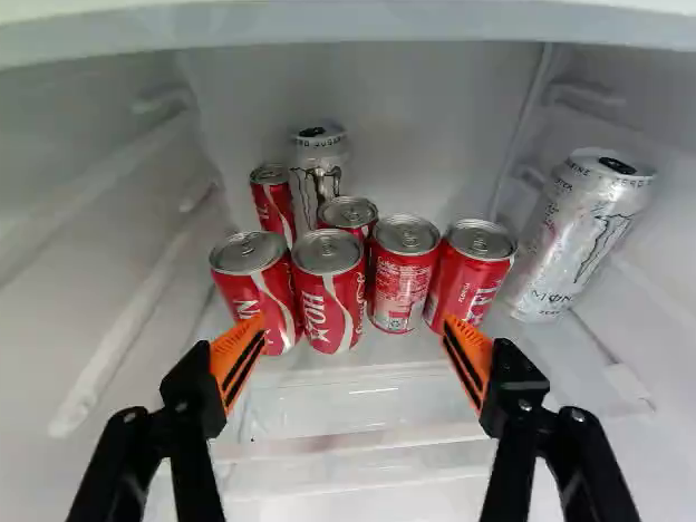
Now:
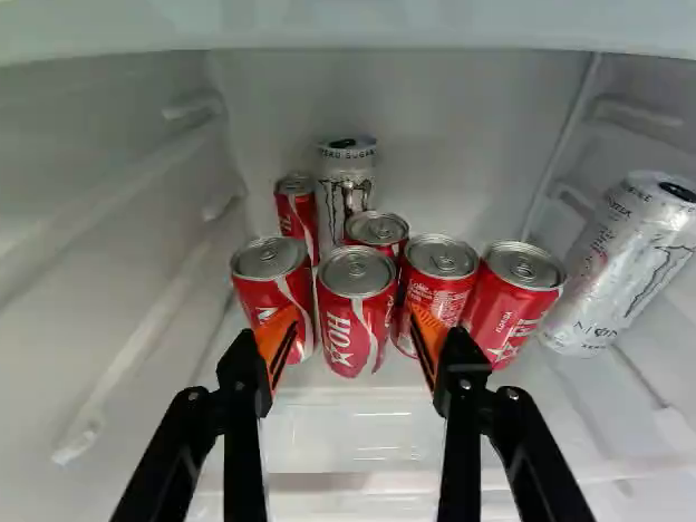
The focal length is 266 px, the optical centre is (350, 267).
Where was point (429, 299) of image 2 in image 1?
[397, 275]
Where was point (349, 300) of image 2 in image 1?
[321, 278]
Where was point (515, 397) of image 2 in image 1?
on the gripper
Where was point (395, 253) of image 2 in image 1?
[364, 234]
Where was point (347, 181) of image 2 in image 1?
[318, 168]
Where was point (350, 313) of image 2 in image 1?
[323, 290]
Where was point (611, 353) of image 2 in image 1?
[568, 317]
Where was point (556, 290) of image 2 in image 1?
[507, 260]
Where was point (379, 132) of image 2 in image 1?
[347, 121]
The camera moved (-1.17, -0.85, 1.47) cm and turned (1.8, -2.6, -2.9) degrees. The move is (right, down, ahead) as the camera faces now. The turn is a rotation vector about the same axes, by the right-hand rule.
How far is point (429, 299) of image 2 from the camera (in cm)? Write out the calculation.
In image 1: (397, 275)
Lens distortion: small
Corrected for the turn = (397, 275) rotated by (-1.8, 2.6, 2.9) degrees = (409, 286)
Shift in x = 409 - 429 = -20 px
Pixels from centre = 409 - 350 = 59 px
Depth = (focal length * move right - pixels from centre * move ahead) / shift = (266 * (-1.17) - 59 * 1.47) / (-20) = (-311.22 - 86.73) / (-20) = -397.95 / (-20) = 19.9 cm
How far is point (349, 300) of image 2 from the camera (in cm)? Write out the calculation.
In image 1: (321, 278)
Lens distortion: small
Corrected for the turn = (321, 278) rotated by (-1.8, 2.6, 2.9) degrees = (332, 285)
Shift in x = 332 - 349 = -17 px
Pixels from centre = 332 - 350 = -18 px
Depth = (focal length * move right - pixels from centre * move ahead) / shift = (266 * (-1.17) - (-18) * 1.47) / (-17) = (-311.22 - (-26.46)) / (-17) = -284.76 / (-17) = 16.8 cm
